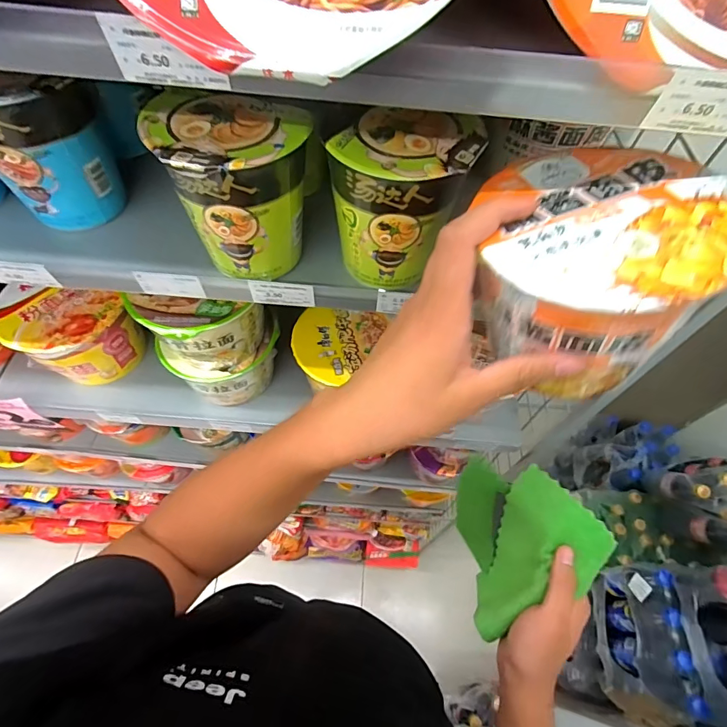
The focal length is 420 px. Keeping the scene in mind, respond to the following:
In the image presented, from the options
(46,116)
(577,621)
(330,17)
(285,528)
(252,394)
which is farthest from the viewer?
(285,528)

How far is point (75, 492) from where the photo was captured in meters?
1.107

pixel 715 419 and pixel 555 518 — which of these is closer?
pixel 555 518

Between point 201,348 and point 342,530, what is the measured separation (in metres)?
0.953

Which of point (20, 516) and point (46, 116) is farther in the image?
point (20, 516)

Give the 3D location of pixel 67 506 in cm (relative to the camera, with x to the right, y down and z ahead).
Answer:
(-78.6, 38.0, 112.7)

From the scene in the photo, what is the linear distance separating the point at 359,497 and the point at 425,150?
0.865m

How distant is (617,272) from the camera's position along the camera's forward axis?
197 mm

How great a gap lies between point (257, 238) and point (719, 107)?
10.53 inches

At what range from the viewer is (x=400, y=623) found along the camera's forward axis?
149.4 cm

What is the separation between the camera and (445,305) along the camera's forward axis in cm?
22.5

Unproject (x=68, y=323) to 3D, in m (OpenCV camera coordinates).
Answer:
(-0.345, -0.046, 0.496)

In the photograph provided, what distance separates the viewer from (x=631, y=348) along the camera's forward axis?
22.3 centimetres

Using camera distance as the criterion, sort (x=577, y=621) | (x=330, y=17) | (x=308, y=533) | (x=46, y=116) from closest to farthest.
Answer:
(x=330, y=17)
(x=46, y=116)
(x=577, y=621)
(x=308, y=533)

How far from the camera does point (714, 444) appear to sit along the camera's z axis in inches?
50.60

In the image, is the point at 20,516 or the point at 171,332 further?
the point at 20,516

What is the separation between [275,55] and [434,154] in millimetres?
121

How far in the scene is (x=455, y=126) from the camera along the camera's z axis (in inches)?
10.85

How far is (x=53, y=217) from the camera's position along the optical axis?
1.180ft

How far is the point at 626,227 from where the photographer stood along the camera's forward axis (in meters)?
0.215

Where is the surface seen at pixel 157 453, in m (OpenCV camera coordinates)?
(-0.392, 0.171, 0.807)

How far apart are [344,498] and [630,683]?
703mm

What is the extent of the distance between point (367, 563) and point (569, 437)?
0.841m
